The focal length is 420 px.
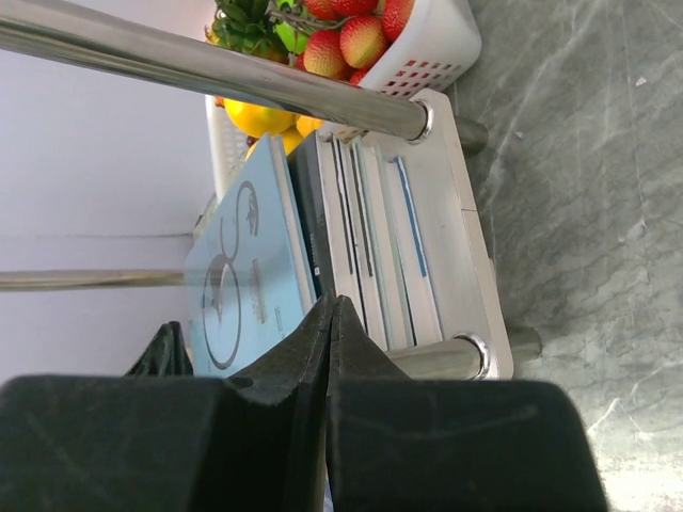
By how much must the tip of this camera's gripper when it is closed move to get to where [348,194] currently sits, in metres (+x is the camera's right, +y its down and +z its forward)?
(0.005, -0.054, 0.105)

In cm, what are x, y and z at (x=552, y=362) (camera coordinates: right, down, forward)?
(13.5, 7.2, 27.7)

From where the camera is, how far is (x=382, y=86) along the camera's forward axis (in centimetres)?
29.0

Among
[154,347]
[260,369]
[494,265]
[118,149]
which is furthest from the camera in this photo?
[118,149]

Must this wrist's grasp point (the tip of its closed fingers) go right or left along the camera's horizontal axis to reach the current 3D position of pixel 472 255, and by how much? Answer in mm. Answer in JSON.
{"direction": "right", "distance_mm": 79}

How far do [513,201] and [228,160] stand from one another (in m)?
0.343

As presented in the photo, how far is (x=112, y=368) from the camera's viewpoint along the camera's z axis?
79.6 cm

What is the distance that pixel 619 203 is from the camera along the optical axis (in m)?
0.244

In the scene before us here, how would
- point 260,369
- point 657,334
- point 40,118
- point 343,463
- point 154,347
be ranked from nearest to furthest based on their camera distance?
point 343,463
point 260,369
point 657,334
point 154,347
point 40,118

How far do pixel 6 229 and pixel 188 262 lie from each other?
0.603m

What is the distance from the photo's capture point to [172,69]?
19.2 centimetres

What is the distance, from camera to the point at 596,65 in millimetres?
254

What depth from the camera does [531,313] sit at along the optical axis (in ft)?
0.947

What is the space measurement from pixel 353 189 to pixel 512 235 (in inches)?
4.90

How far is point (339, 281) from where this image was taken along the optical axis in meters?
0.230

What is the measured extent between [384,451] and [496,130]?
318 millimetres

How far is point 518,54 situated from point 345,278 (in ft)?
0.683

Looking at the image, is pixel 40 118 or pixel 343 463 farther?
pixel 40 118

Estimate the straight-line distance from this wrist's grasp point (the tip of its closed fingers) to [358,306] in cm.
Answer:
8.6

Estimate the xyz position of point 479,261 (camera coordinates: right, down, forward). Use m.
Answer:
(0.079, 0.005, 0.254)

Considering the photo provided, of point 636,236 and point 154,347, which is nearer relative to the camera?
point 636,236

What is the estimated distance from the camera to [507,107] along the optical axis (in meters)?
0.304

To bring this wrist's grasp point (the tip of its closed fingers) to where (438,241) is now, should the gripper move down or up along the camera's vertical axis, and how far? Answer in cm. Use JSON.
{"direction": "up", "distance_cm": 2.6}

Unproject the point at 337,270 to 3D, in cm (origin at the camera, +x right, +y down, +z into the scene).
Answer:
(-0.7, 0.9, 23.1)

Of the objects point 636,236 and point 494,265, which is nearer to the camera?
point 636,236

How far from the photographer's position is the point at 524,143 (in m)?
0.293

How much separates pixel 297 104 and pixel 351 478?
0.224 m
